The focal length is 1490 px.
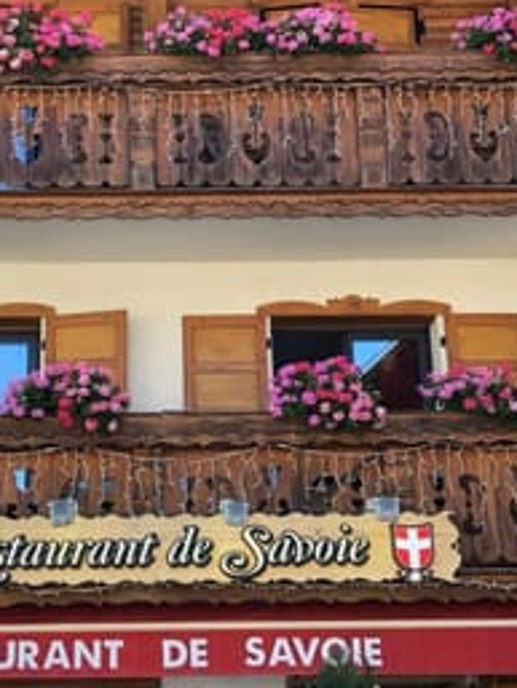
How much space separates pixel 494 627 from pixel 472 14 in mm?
5987

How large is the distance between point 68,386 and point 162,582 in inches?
68.7

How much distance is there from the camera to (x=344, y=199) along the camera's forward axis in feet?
40.9

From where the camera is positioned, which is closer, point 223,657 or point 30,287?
point 223,657

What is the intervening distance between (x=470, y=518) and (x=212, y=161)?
3577 millimetres

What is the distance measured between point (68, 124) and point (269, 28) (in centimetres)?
195

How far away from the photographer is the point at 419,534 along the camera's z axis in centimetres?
1140

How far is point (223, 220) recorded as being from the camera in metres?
12.6

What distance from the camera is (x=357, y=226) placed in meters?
13.0

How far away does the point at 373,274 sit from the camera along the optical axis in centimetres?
1371

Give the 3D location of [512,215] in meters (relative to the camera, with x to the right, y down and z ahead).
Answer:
(2.14, -1.09, 12.74)

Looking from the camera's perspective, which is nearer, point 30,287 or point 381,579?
point 381,579

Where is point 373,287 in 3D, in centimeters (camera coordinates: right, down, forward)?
(104, -51, 1367)

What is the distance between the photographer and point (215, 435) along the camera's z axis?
1179cm

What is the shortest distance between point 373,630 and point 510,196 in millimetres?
3759

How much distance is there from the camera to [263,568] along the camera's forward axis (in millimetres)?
11280

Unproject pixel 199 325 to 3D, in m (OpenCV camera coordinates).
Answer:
(-0.53, -0.17, 13.31)

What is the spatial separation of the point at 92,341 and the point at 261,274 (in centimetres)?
168

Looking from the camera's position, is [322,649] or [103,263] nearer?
[322,649]

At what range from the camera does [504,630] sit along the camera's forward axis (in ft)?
37.8

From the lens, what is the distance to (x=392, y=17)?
566 inches
